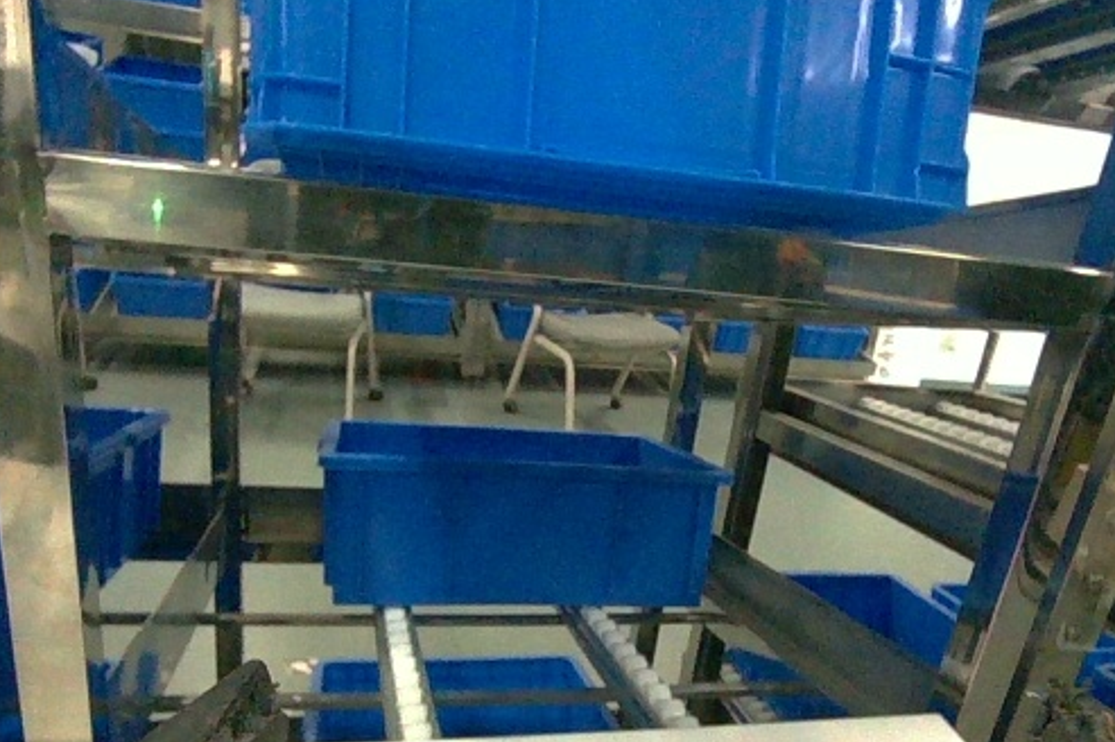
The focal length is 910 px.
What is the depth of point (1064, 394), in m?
0.638
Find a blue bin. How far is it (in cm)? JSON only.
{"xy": [439, 514], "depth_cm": 102.1}
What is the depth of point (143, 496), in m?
1.154
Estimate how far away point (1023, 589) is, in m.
0.685
